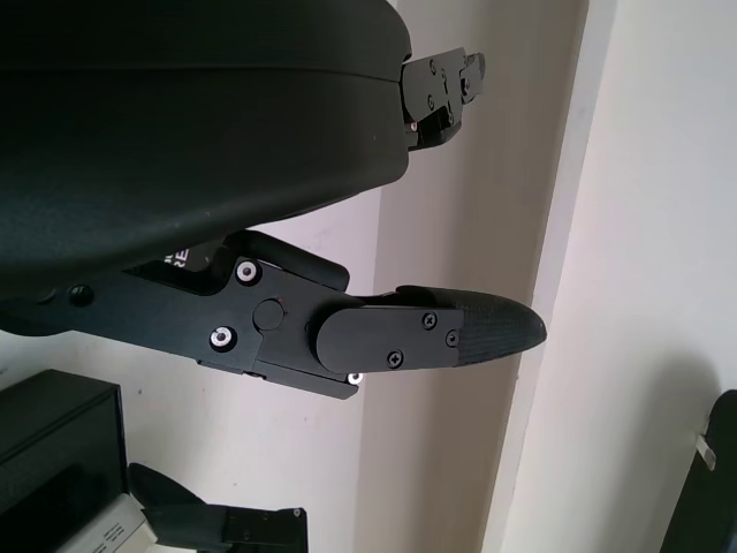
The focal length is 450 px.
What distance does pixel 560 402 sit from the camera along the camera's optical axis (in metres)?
0.43

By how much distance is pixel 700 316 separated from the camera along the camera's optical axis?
15.81 inches

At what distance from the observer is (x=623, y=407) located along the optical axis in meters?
0.43

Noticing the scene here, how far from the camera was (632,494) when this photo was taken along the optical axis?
46.3cm

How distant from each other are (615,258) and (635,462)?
220 millimetres

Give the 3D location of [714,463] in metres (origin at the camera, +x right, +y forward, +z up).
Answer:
(0.322, 0.416, -0.176)

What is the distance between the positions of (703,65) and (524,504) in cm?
43.1

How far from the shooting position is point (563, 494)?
46.6 cm

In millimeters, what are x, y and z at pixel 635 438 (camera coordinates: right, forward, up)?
(264, 442, -162)

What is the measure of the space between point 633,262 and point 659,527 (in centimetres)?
30.1

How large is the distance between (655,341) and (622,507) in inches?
7.55

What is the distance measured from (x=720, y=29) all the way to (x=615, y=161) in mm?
114

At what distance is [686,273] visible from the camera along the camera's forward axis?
390 mm

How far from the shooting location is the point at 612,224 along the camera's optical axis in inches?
14.92

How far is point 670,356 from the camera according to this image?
41.4cm

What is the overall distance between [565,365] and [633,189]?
0.547 feet

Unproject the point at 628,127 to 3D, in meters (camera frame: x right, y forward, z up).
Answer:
(0.207, 0.356, 0.117)

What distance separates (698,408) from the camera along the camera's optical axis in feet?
1.41
